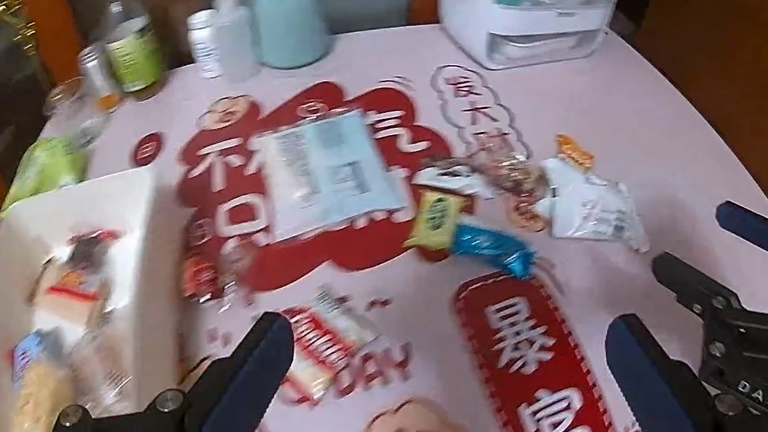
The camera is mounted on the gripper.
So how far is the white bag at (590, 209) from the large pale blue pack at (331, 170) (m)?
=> About 0.260 m apart.
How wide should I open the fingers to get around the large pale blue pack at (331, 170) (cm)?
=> I'd say 12.2 cm.
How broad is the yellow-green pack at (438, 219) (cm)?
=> Just about 4.1 cm.
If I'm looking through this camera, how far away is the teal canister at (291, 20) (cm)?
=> Approximately 47.8 cm.
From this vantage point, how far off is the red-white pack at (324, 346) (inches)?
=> The depth is 11.7 in.
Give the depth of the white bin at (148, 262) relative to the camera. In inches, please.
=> Its depth is about 10.1 in.
